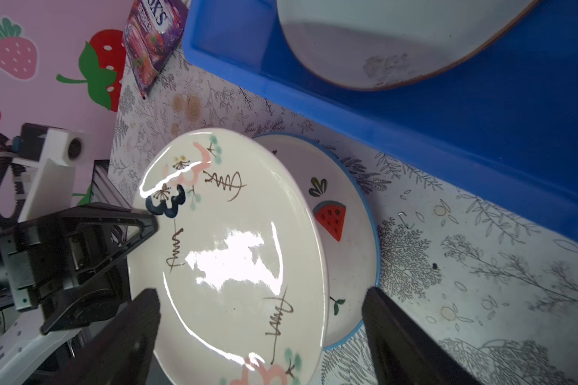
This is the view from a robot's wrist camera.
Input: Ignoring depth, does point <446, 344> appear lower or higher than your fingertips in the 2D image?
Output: lower
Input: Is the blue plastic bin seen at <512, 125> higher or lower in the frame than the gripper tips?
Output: higher
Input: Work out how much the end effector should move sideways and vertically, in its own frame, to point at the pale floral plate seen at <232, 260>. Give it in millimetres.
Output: 22 millimetres to the left / 69 millimetres down
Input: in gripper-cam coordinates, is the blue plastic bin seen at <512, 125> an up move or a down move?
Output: up
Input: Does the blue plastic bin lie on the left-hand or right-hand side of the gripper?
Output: right
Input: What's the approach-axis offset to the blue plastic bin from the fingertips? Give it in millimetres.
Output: approximately 90 millimetres
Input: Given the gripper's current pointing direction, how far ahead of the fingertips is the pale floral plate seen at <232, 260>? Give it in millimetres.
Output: approximately 84 millimetres
